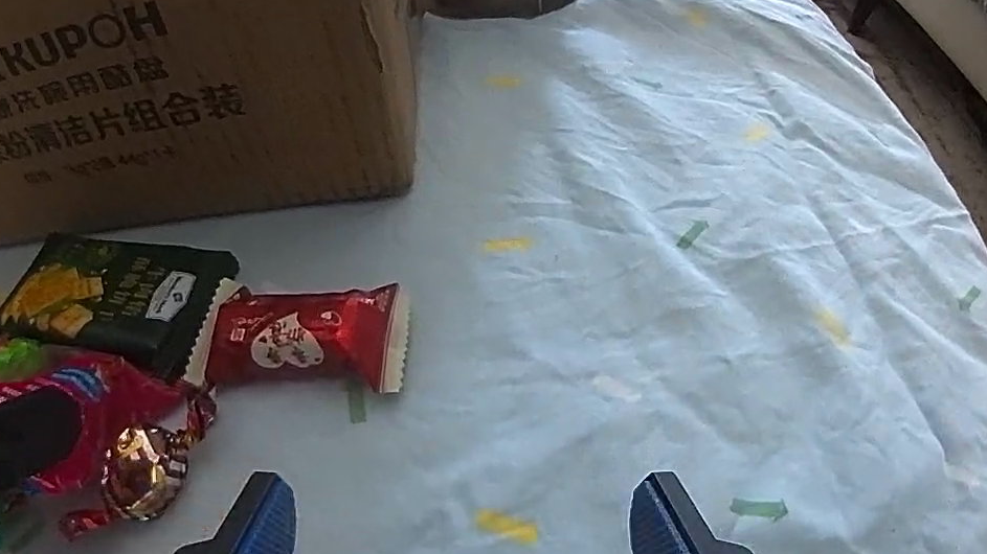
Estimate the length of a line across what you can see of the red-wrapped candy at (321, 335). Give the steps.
Physical size ≈ 5.6 cm
Edges: (213, 330), (407, 339)
Size in pixels = √((407 − 213)² + (339 − 330)²) = 194 px
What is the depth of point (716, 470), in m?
0.15
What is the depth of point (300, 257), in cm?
21.2
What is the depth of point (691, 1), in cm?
29.0
